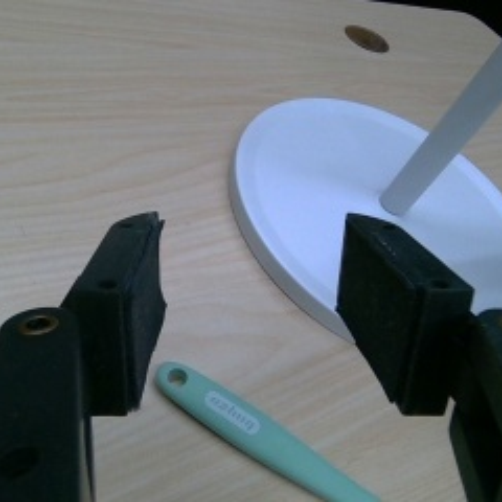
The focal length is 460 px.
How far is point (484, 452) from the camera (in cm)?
7.1
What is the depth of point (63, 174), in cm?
24.2
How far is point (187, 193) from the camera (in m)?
0.259
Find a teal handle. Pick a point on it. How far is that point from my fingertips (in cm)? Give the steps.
Where the fingertips would meet: at (262, 259), depth ≈ 11.2 cm
Teal handle: at (220, 411), depth ≈ 18.1 cm
Forward = object depth - fingertip depth = 18.1 - 11.2 = 6.9 cm
Right of the fingertips ≈ -1.0 cm
Down from the fingertips ≈ 6.2 cm
Distance = √(forward² + right² + down²) = √(6.9² + (-1.0)² + 6.2²) = 9.3 cm
